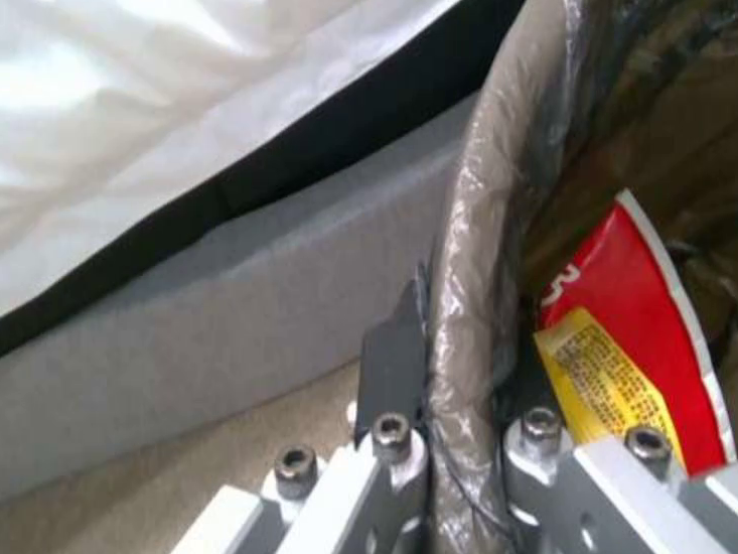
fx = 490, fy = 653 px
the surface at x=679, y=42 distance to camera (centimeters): 16.5
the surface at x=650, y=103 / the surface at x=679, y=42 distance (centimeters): 1.9
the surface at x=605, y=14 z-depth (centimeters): 13.2
